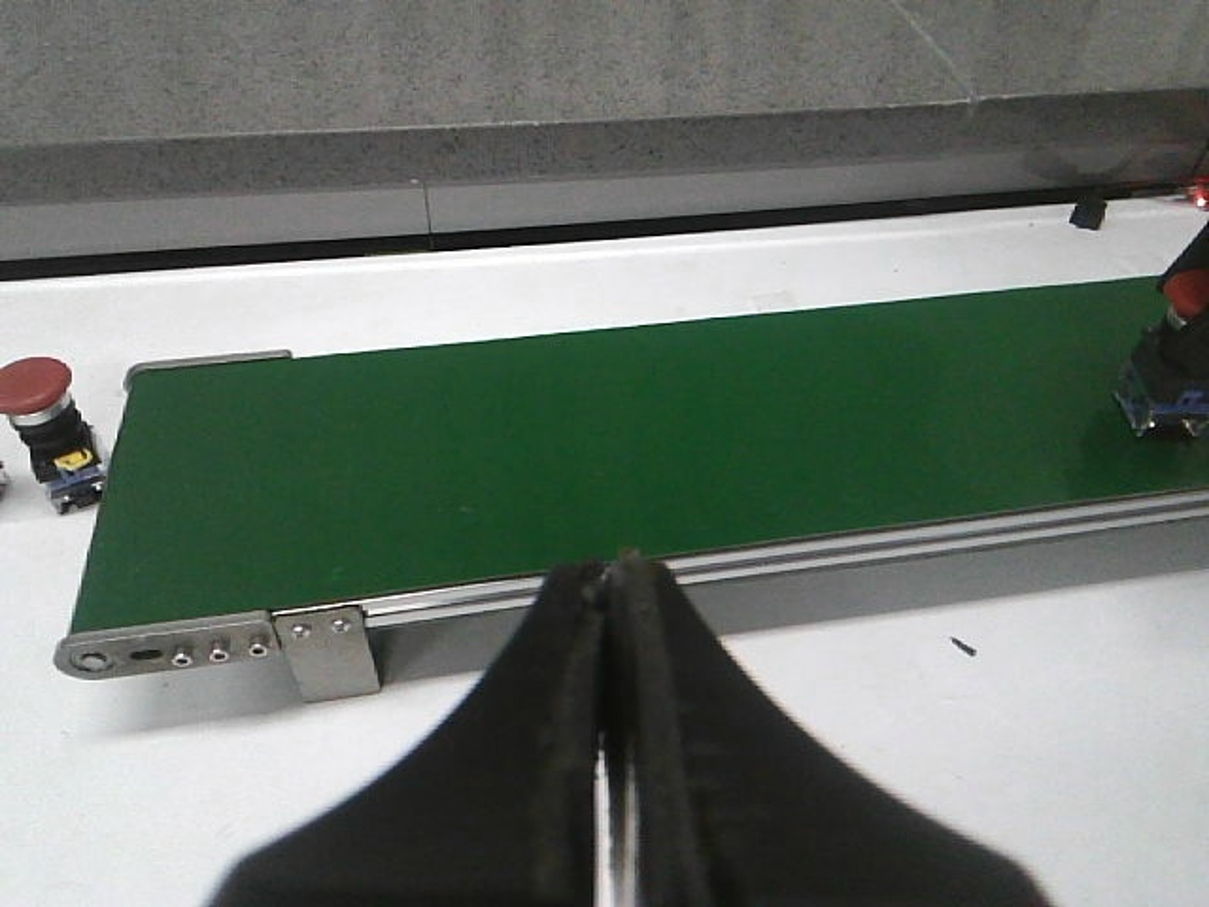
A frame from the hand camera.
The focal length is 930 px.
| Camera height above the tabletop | 39.9 centimeters |
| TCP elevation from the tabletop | 29.2 centimeters |
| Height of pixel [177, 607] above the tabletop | 7.2 centimeters |
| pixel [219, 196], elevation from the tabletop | 5.0 centimeters |
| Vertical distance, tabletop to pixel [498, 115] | 9.6 centimeters |
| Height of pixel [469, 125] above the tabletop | 9.5 centimeters |
